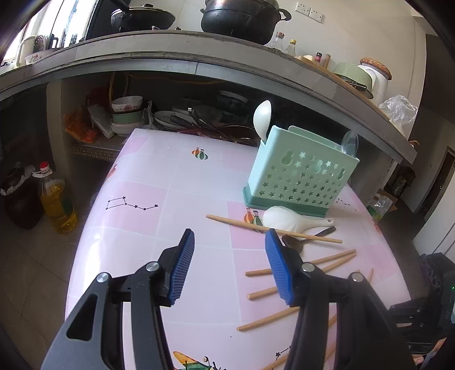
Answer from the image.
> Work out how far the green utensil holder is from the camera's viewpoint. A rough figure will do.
27 centimeters.
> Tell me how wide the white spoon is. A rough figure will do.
3 centimeters.
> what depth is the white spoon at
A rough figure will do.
24 centimeters.
